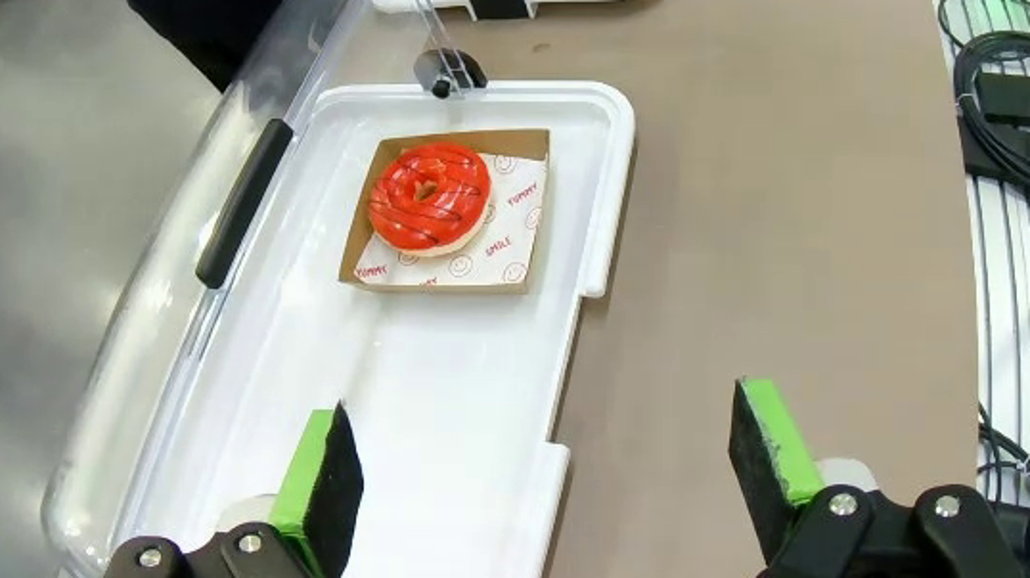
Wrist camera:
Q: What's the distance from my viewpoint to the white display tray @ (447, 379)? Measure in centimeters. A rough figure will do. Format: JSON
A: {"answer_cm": 45}
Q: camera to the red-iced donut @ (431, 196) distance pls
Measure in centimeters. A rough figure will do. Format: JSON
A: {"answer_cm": 50}
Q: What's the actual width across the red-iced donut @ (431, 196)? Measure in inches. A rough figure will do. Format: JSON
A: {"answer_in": 3}
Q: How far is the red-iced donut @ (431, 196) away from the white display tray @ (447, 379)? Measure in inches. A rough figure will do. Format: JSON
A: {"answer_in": 5}
